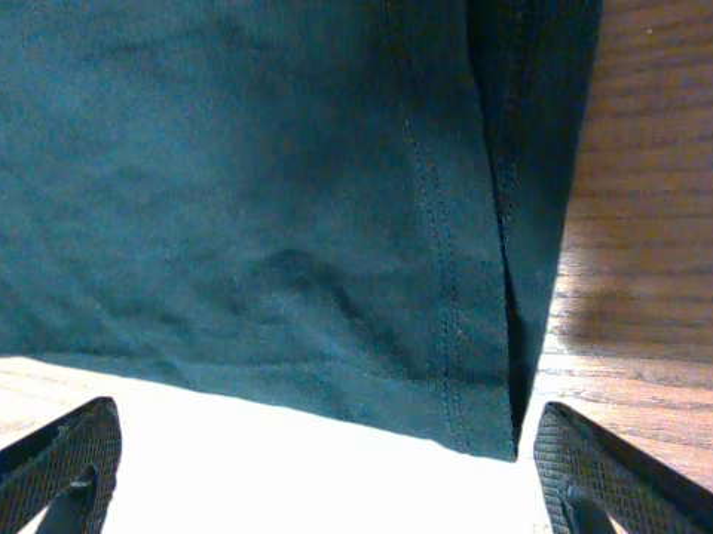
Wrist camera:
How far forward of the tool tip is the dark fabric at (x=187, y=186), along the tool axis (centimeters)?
5.6 cm
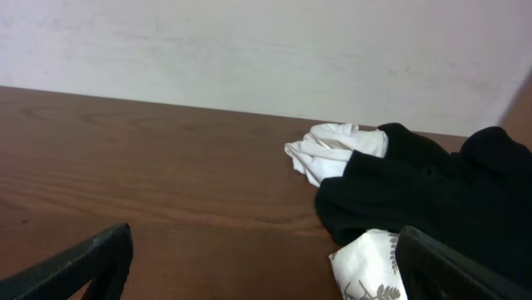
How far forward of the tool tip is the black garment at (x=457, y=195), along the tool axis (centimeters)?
21.2 cm
